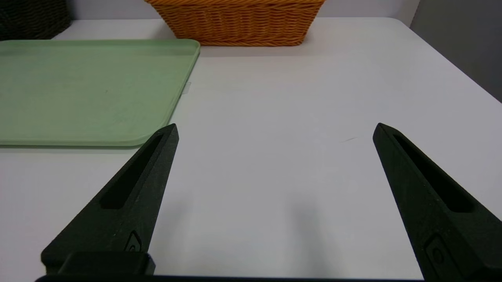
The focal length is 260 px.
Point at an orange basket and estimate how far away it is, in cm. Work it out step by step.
Location: (224, 22)
Edges: (166, 23), (311, 23)
Apparent size = 311 - 166 = 145 px
True size: about 23.9 cm
Depth = focal length * true size / apparent size = 260 * 23.9 / 145 = 42.9 cm
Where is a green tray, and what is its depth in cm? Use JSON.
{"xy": [91, 91], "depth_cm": 33.5}
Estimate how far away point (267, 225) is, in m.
0.196
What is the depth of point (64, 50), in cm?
43.0
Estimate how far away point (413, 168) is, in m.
0.087
